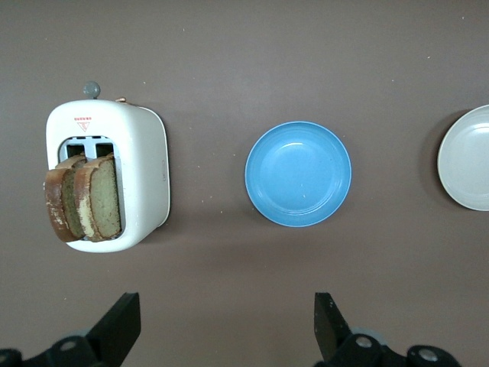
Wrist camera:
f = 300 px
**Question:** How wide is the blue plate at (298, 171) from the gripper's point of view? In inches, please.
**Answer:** 7.8 in or so.

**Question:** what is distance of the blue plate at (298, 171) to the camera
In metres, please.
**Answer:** I'd estimate 0.566 m.

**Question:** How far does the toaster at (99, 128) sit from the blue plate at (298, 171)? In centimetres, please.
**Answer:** Straight line: 34.5 cm.

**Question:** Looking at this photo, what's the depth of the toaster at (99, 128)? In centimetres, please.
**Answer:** It's roughly 40.7 cm from the lens.

